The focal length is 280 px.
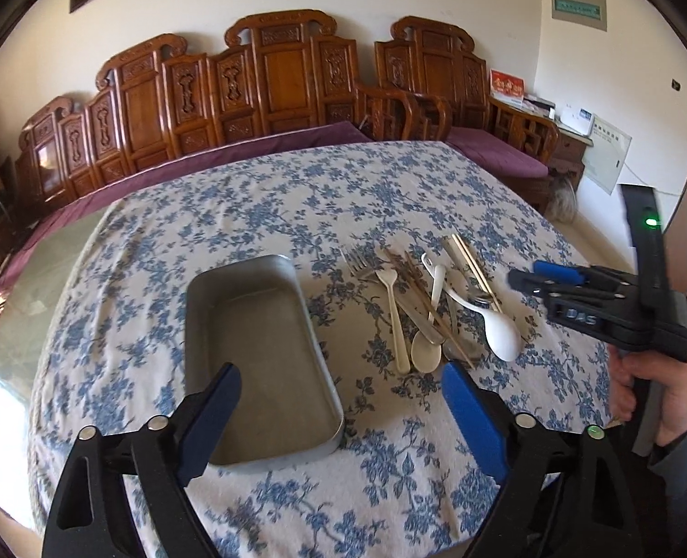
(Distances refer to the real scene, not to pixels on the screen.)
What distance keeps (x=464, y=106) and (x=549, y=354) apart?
5.084 ft

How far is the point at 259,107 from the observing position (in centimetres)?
108.8

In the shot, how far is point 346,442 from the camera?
0.714ft

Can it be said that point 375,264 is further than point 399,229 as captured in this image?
No

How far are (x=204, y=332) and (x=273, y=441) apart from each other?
0.146 m

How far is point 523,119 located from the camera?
1062 mm

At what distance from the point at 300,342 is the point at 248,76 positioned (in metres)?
1.291

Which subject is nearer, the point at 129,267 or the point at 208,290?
the point at 208,290

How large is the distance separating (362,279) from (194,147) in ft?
4.007

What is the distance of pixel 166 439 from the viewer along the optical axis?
6.1cm

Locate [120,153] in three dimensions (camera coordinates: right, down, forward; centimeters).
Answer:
(-111.2, -64.3, 96.4)

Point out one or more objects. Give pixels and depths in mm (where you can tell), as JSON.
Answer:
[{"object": "bare glass strip", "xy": [37, 298]}, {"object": "side cabinet", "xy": [566, 147]}, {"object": "white rice spoon", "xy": [502, 334], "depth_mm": 266}, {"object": "empty grey metal tray", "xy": [261, 362], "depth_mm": 273}, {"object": "table", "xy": [297, 198], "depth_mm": 501}]

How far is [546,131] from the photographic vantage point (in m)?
0.985

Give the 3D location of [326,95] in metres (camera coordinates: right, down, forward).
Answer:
(-0.080, -0.878, 1.136)

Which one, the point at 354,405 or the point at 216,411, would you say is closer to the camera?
the point at 216,411

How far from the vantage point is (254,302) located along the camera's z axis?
0.325 metres

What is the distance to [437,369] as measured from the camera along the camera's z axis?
26.6 centimetres

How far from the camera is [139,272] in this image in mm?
370
